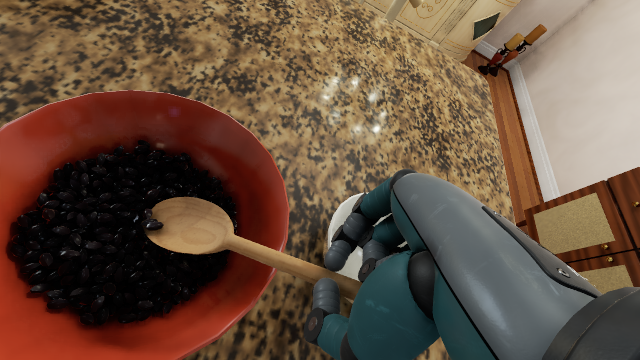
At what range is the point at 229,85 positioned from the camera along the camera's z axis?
0.394 meters

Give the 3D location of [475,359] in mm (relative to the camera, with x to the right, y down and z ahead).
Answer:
(37, 43, 67)

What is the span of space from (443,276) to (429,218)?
0.023 metres

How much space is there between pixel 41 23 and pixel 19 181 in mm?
241

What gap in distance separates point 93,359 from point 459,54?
325.8 cm

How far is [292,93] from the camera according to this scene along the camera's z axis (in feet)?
1.423

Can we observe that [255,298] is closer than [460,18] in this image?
Yes

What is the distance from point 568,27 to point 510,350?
381.8 cm

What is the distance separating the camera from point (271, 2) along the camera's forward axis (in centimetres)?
52.2

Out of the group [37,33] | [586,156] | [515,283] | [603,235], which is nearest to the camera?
[515,283]

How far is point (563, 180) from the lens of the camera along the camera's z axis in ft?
7.117

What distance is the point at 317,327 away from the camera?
139 millimetres

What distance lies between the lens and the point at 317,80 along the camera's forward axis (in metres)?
0.470

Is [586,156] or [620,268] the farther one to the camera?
[586,156]

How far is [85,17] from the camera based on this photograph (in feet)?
1.167

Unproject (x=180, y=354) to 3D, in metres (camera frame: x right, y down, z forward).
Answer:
(-0.088, 0.110, 0.177)

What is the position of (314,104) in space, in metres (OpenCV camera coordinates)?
(-0.009, -0.119, 0.441)

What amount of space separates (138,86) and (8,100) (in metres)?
0.114

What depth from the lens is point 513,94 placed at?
116.92 inches

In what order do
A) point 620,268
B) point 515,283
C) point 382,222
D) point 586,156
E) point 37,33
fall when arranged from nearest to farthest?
point 515,283, point 382,222, point 37,33, point 620,268, point 586,156

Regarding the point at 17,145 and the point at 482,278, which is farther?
the point at 17,145

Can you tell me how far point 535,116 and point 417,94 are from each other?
109.95 inches

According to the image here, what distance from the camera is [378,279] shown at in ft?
0.323
